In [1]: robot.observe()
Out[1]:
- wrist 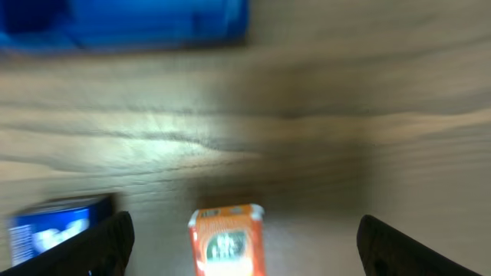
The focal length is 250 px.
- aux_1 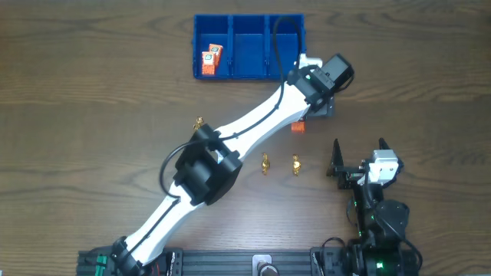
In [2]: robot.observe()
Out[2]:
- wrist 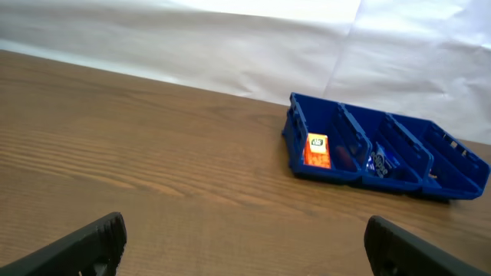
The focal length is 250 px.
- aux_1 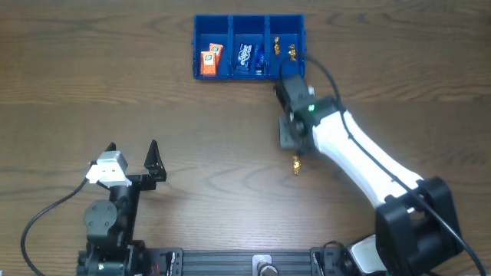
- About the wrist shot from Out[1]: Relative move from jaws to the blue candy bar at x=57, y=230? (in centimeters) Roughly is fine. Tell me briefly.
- Approximately 9 cm left, 2 cm down and 1 cm forward.
